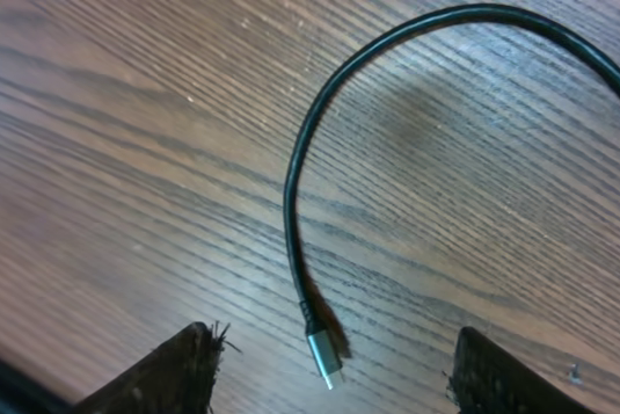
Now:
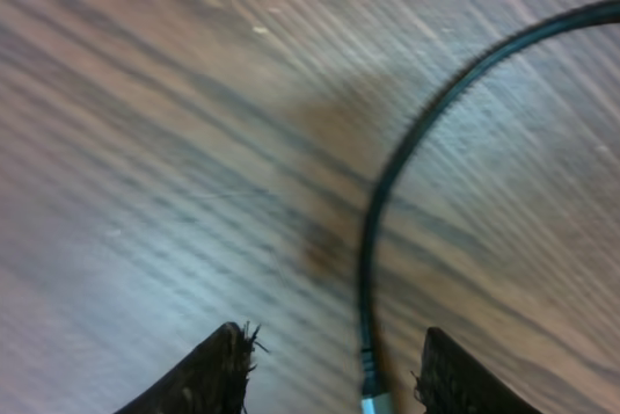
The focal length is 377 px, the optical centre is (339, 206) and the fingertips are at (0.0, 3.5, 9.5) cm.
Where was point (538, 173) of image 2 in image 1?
[396, 154]
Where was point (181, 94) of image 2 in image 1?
[155, 150]
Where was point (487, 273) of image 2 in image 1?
[379, 234]
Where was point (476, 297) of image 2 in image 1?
[377, 253]
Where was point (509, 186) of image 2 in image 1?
[378, 168]
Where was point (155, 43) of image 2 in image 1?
[133, 122]
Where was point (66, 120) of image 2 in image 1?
[96, 180]
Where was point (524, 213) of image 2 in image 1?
[394, 186]
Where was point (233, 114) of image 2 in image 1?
[188, 156]
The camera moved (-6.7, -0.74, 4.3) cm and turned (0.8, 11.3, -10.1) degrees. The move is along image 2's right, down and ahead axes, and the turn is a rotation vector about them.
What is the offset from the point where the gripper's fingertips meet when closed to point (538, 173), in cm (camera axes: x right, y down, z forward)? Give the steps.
In image 1: (396, 154)
Lens distortion: small
With the camera's turn undone = (396, 154) rotated by (-0.8, -11.3, 10.1) degrees = (329, 164)
Disparity in x = 329 - 538 = -209 px
Pixels from centre = 329 - 339 = -10 px
Depth = (focal length · move right - pixels from centre · move ahead) / disparity = (377 · (-6.7) - (-10) · 4.3) / (-209) = (-2525.9 - (-43)) / (-209) = -2482.9 / (-209) = 11.9 cm
Right of the camera = (x - centre x) · depth / focal length = (538 - 339) · 11.9 / 377 = 6.3 cm
Down from the camera = (y - centre y) · depth / focal length = (173 - 206) · 11.9 / 377 = -1.0 cm
From the fingertips = (right, down, depth) - fingertips = (6.3, -1.0, 11.9) - (0.0, 3.5, 9.5) = (6.3, -4.5, 2.4) cm
Is that point where the fingertips would close? no
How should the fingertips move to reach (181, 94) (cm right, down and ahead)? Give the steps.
In image 1: (155, 150)
Lens distortion: small
With the camera's turn undone = (155, 150) rotated by (-0.8, -11.3, 10.1) degrees = (67, 106)
Disparity in x = 67 - 181 = -114 px
Pixels from centre = 67 - 339 = -272 px
Depth = (focal length · move right - pixels from centre · move ahead) / disparity = (377 · (-6.7) - (-272) · 4.3) / (-114) = (-2525.9 - (-1169.6)) / (-114) = -1356.3 / (-114) = 11.9 cm
Right of the camera = (x - centre x) · depth / focal length = (181 - 339) · 11.9 / 377 = -5.0 cm
Down from the camera = (y - centre y) · depth / focal length = (94 - 206) · 11.9 / 377 = -3.5 cm
From the fingertips = (right, down, depth) - fingertips = (-5.0, -3.5, 11.9) - (0.0, 3.5, 9.5) = (-5.0, -7.0, 2.4) cm
Is that point where the fingertips would close? no
